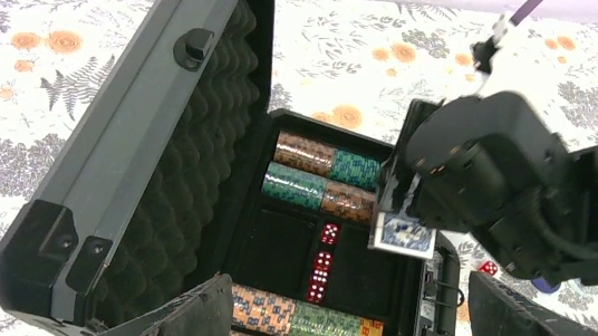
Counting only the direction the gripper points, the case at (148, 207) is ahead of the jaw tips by 11.0 cm.
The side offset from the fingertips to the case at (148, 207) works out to 12.9 cm left.
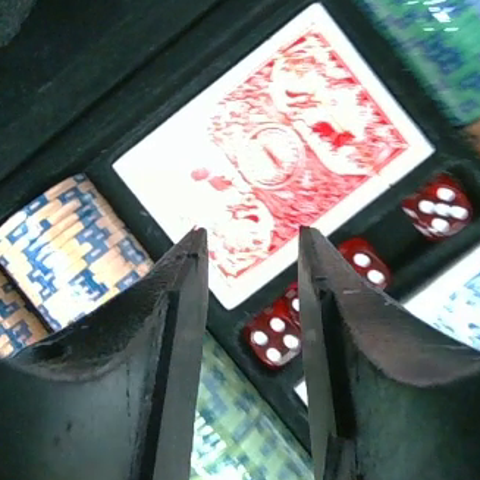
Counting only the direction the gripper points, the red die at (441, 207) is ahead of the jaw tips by 3.7 cm.
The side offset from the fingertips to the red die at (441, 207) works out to 6.5 cm right.
